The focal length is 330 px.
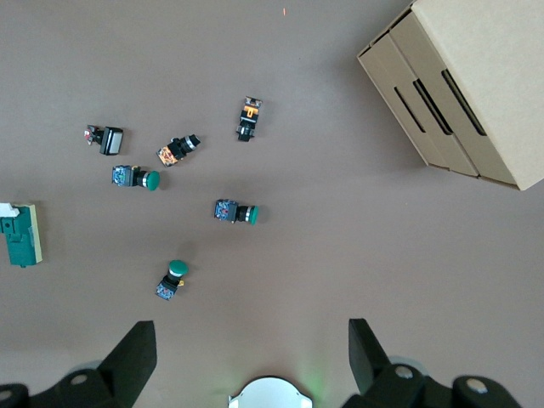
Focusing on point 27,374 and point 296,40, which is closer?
point 296,40

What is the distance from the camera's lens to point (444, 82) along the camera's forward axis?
0.372 m

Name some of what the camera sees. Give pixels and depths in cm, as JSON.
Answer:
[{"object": "table", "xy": [248, 348], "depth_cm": 71.8}]

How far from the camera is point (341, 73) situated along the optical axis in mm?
583

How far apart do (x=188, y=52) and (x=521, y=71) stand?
0.492 meters

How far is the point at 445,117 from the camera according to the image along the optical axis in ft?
1.400

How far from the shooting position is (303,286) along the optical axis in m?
0.682

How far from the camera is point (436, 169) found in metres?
0.621

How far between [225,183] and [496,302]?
0.614 m

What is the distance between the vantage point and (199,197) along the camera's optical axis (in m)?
0.641

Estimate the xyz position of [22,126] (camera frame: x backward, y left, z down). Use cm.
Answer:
(-61.2, 47.3, -14.9)

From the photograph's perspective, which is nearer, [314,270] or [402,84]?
[402,84]

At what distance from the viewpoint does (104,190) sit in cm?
64.0

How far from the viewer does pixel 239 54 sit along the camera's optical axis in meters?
0.578

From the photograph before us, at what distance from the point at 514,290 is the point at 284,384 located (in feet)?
1.732

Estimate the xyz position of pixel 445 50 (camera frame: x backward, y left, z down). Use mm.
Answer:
(-340, -179, -162)

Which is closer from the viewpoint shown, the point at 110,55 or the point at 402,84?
the point at 402,84

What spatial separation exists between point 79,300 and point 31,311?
113mm
